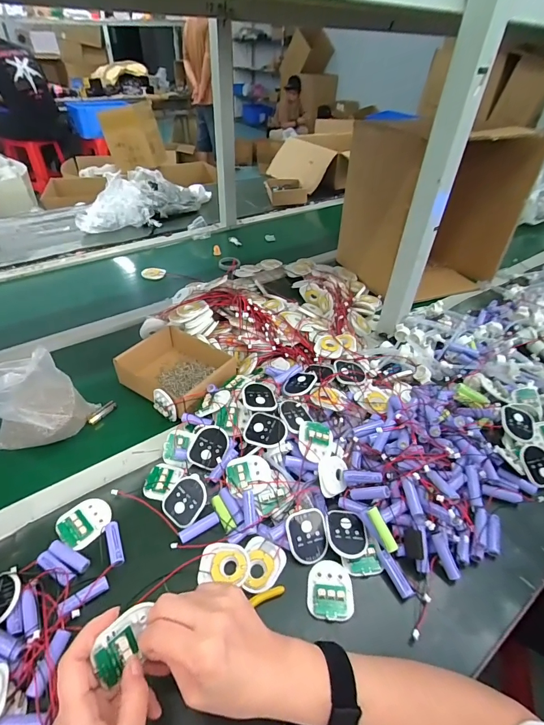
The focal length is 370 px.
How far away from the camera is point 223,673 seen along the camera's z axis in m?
0.258

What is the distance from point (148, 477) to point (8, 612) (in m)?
0.188

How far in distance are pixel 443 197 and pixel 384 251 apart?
21.0 cm

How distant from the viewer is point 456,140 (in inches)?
20.58

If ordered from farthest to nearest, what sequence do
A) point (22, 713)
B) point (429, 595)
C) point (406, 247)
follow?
point (406, 247) > point (429, 595) > point (22, 713)

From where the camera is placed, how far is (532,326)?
0.690 metres

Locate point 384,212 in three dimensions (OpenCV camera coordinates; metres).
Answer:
(0.232, -0.309, 0.757)

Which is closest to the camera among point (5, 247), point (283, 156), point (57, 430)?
point (57, 430)

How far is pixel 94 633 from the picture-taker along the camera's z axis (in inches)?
10.96

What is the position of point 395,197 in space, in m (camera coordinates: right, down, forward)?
(0.241, -0.323, 0.716)

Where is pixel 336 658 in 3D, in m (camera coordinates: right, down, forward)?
(0.053, 0.247, 0.305)

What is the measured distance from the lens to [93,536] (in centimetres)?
43.6

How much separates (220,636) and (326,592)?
0.551 feet

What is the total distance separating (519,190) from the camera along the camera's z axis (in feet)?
2.464

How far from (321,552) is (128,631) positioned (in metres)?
0.225

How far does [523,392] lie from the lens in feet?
1.902

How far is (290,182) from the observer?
1.358m

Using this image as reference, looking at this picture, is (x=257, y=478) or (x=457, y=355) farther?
(x=457, y=355)

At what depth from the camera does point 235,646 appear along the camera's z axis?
273 mm

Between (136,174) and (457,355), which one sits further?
(136,174)

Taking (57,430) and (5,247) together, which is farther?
(5,247)

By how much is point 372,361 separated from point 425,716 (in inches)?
18.17

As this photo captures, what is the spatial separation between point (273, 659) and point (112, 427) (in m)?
0.458
